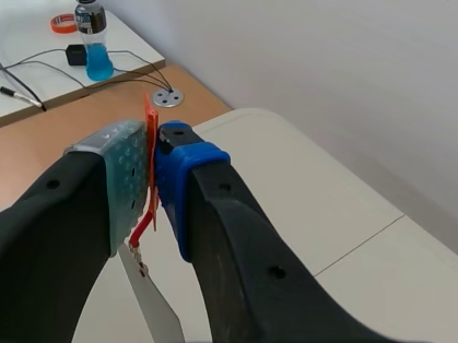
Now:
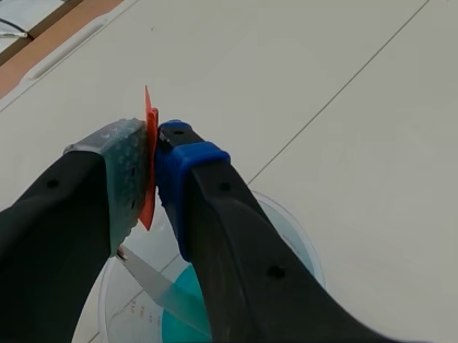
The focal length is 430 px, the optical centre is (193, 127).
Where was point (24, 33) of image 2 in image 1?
[39, 103]
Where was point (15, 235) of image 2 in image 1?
on the gripper
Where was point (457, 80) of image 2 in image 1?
[374, 305]
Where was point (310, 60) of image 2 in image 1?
hidden
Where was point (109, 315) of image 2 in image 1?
out of view
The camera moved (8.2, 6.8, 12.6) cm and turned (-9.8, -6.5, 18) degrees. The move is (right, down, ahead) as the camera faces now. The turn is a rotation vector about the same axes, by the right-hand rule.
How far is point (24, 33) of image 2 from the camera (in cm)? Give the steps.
Match in image 1: (39, 103)
Lens distortion: small
Without the rotation = (39, 103) rotated by (9.8, 6.5, -18) degrees = (78, 72)
Shift in x = 78 - 24 = 54 px
Pixels from centre = 78 - 193 = -115 px
Depth = (focal length * move right - pixels from centre * move ahead) / shift = (430 * 8.2 - (-115) * 12.6) / 54 = (3526 - (-1449)) / 54 = 4975 / 54 = 92.1 cm
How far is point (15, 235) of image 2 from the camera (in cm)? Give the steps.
Match in image 1: it moves with the camera, so can't triangulate
Depth ≈ 7.1 cm
